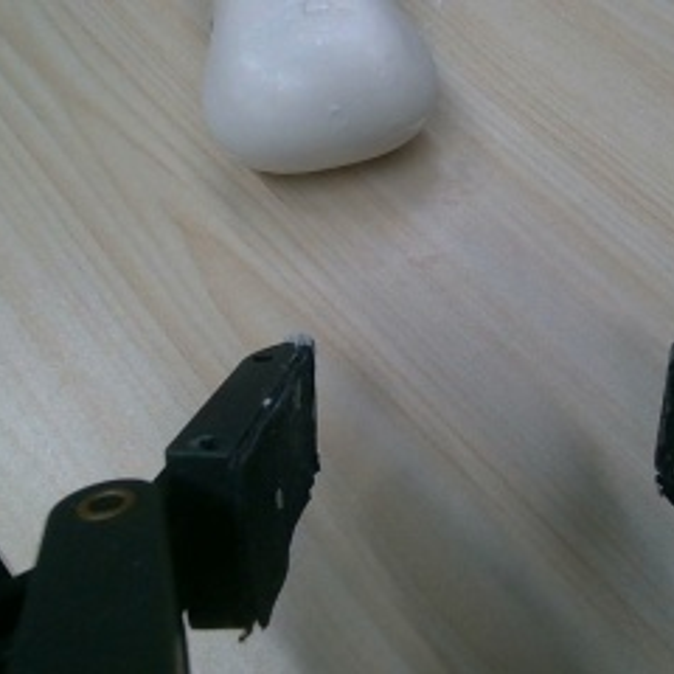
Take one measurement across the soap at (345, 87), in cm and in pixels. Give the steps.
Real size: about 4.9 cm
Endpoints: (203, 87), (436, 87)
Size in the image = 436 - 203 = 233 px
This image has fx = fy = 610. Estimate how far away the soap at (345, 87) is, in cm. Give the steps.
Distance from the camera = focal length * real size / size in the image = 610 * 4.9 / 233 = 12.8 cm
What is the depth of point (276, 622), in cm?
11.2
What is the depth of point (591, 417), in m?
0.127
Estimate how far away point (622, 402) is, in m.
0.128
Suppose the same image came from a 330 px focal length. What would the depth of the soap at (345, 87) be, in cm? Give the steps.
Distance from the camera = focal length * real size / size in the image = 330 * 4.9 / 233 = 6.9 cm
